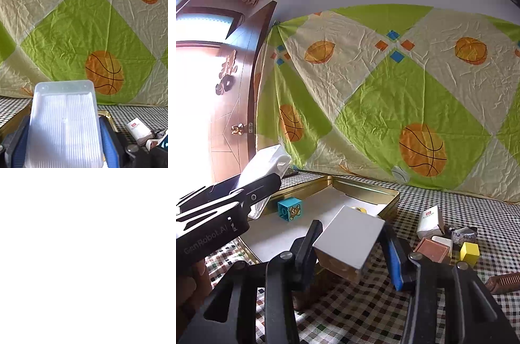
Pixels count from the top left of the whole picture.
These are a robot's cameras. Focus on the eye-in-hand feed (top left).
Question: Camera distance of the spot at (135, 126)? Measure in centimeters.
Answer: about 34.3cm

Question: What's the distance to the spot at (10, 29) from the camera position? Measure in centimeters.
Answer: about 45.7cm

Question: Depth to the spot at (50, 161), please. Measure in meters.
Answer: about 0.088m

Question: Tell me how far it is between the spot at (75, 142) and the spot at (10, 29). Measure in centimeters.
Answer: about 49.5cm

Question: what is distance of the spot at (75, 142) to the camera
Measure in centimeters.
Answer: about 9.8cm

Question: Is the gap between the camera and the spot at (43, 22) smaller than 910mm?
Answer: yes

